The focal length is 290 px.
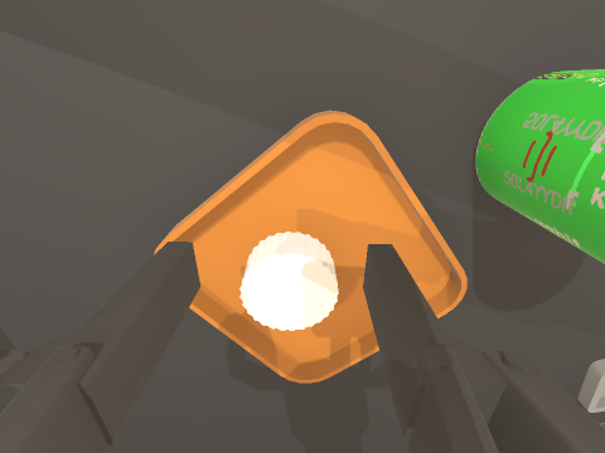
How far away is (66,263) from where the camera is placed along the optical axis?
19.5 centimetres

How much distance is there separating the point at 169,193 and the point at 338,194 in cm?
10.0

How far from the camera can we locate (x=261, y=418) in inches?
10.88

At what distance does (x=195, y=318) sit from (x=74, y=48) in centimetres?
17.4

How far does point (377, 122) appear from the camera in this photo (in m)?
0.155

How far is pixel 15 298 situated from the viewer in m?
0.208

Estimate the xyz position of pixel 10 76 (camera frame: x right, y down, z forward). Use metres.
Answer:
(-0.140, -0.072, 0.146)

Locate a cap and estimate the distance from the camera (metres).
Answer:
[289, 282], 0.168 metres

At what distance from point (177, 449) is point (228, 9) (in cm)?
37.7

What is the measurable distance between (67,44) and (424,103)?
177mm

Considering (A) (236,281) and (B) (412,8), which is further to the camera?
(A) (236,281)

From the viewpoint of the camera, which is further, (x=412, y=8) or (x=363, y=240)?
(x=363, y=240)

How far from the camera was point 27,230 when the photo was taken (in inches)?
7.25

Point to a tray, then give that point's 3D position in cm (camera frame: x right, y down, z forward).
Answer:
(329,209), at (1.8, -1.0, 17.5)

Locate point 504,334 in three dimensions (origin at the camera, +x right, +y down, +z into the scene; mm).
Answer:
(171, 90, 230)

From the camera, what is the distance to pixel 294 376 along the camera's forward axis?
0.224 metres

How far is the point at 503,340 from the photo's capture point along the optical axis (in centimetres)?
23.4

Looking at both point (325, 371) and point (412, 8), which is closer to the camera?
point (412, 8)

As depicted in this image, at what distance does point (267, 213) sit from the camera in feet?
0.578
